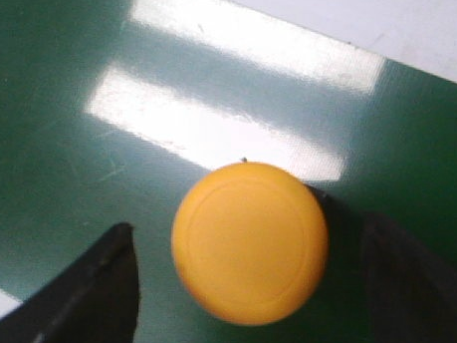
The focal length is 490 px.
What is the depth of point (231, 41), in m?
0.205
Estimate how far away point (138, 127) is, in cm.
20.5
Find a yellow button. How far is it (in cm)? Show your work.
Pixel: (250, 240)
Endpoints: (249, 163), (249, 324)
Span in pixels = 324 − 163 = 161 px
Actual span ≈ 4.1 cm
Distance = focal length × actual span ÷ span in pixels = 490 × 4.1 ÷ 161 = 12.5 cm
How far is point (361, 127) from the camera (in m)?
0.191
